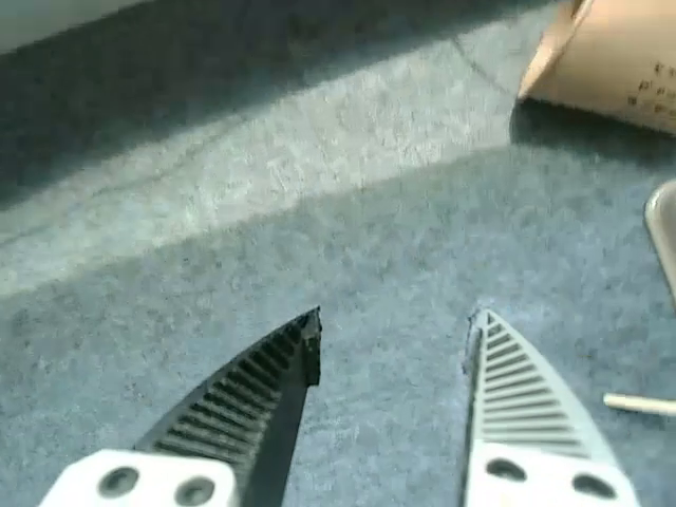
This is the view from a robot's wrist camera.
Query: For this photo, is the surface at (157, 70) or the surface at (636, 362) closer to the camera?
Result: Going with the surface at (636, 362).
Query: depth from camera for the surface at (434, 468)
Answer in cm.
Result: Maybe 23.0 cm.
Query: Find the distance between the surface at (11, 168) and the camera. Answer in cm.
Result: I'd estimate 29.1 cm.
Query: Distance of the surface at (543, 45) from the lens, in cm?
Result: Around 23.9 cm.
